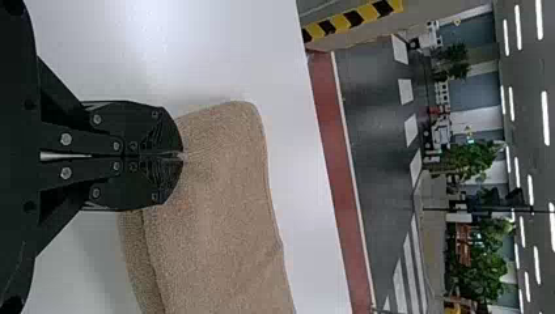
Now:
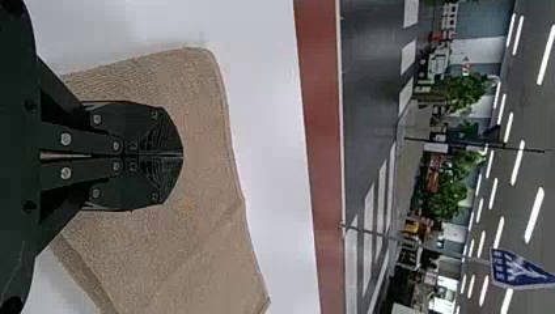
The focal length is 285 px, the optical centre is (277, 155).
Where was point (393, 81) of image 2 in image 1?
[401, 153]
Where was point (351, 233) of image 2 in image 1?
out of view
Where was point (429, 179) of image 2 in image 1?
[460, 253]
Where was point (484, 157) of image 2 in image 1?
[514, 224]
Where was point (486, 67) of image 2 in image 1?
[489, 134]
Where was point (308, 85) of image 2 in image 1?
hidden
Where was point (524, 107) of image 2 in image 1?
[541, 169]
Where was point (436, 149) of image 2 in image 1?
[459, 220]
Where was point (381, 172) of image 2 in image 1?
[405, 247]
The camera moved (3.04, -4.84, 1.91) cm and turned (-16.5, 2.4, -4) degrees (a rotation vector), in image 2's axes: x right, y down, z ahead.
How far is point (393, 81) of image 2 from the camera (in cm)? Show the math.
In image 1: (401, 153)
Lens distortion: small
Corrected for the turn = (401, 153) rotated by (16.5, -2.4, 4) degrees = (394, 78)
Parallax in y = 78 - 81 = -3 px, too small to triangulate
Depth by eye: about 538.9 cm
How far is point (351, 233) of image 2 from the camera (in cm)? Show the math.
In image 1: out of view, so can't triangulate
Depth by eye: about 413.0 cm
